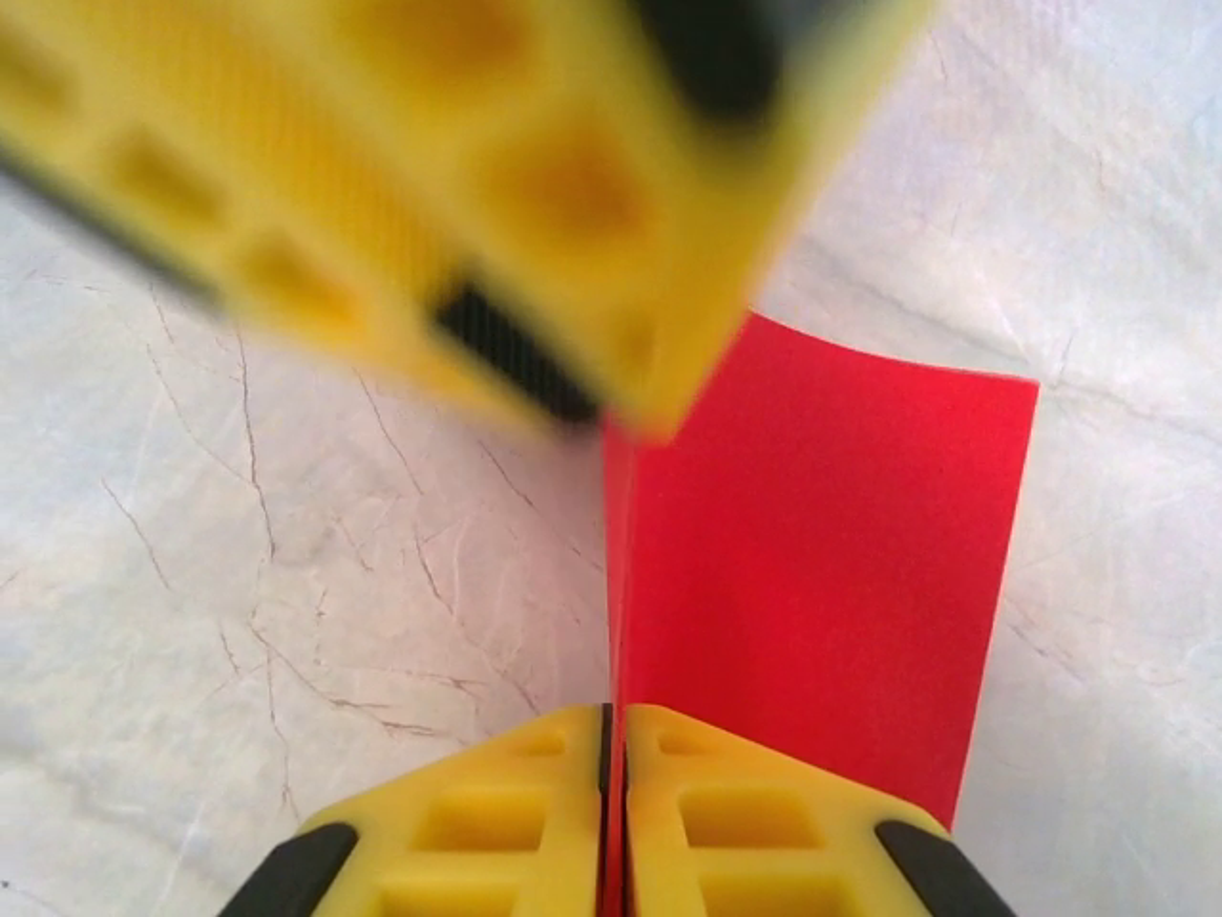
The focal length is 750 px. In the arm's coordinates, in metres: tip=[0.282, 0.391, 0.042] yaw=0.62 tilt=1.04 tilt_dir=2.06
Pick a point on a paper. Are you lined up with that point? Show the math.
Paper: at (821, 553)
Where the gripper would land if it went straight down: (572, 786)
Error right in the picture ≈ 0.047 m
Error up in the picture ≈ 0.042 m
Picture right, in the arm's axes = (cos(yaw), sin(yaw)) = (cos(0.62), sin(0.62)) = (0.814, 0.581)
Picture up, in the arm's axes = (-sin(yaw), cos(yaw)) = (-0.581, 0.814)
Move = error right × picture right + error up × picture up = 0.047 × (0.814, 0.581) + 0.042 × (-0.581, 0.814) = (0.014, 0.061) m
New position = tip + move = (0.282, 0.391) + (0.014, 0.061) = (0.296, 0.452) m
Length of the move = √(0.014² + 0.061²) = 0.063 m
Lined up (within 0.02 m)? 0.063 ≥ 0.02, so no
